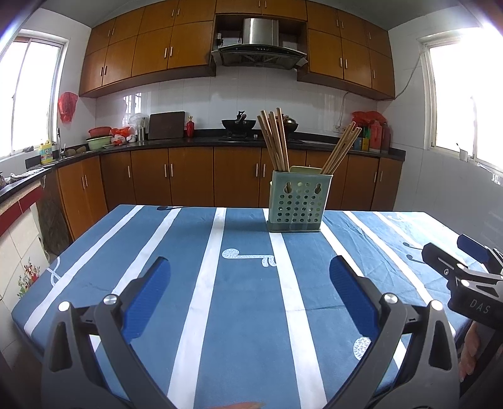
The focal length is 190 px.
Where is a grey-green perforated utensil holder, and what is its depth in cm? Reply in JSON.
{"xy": [299, 192], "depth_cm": 40.5}
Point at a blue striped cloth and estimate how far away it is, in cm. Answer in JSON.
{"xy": [250, 318], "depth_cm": 21.9}
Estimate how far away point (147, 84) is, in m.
1.654
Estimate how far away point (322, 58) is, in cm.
135.8
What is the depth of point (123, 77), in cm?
128.9
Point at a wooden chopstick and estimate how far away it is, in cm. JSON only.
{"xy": [278, 124], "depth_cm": 32.3}
